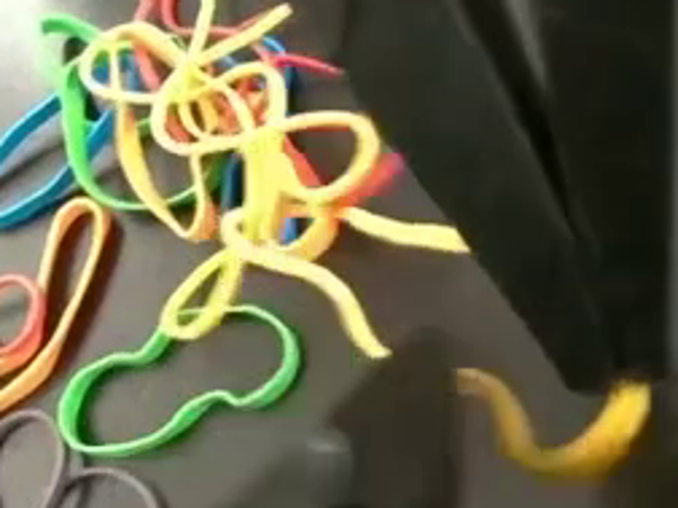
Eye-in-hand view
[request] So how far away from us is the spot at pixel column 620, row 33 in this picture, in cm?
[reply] Close to 6.4 cm.
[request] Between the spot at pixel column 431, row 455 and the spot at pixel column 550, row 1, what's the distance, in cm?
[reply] About 3.7 cm apart.
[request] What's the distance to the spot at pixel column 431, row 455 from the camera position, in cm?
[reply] That's 7.0 cm.
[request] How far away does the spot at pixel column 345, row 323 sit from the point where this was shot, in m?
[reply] 0.238 m.
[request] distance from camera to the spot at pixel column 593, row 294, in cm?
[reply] That's 7.5 cm.
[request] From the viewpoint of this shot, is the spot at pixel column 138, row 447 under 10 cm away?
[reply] no
